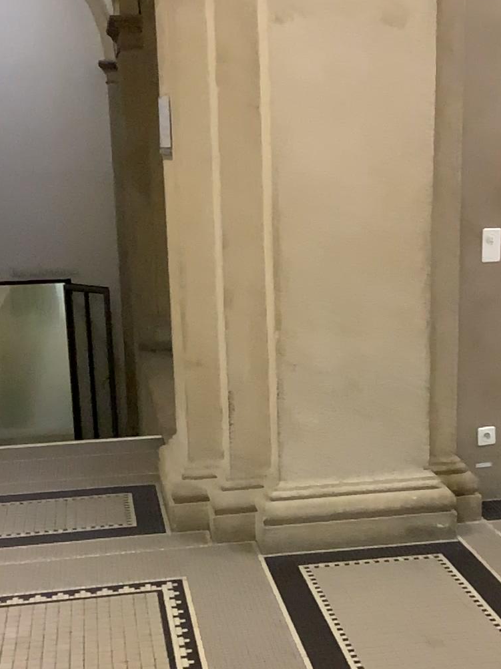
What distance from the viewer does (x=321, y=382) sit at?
168 inches

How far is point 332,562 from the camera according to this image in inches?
163

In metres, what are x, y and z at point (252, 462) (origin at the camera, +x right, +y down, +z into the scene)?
(0.01, 0.53, 4.39)

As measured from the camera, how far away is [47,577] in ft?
13.4

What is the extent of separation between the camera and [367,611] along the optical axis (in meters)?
3.66

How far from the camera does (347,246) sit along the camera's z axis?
4.18 metres

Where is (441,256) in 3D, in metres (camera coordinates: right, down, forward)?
(0.80, -0.32, 4.44)

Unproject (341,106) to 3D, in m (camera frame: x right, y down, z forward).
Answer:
(0.35, -0.86, 4.09)

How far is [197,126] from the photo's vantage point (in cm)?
440

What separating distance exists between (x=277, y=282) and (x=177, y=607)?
4.28 ft

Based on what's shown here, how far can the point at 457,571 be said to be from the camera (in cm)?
400

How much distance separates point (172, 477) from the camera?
479 centimetres

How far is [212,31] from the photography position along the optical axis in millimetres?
4220
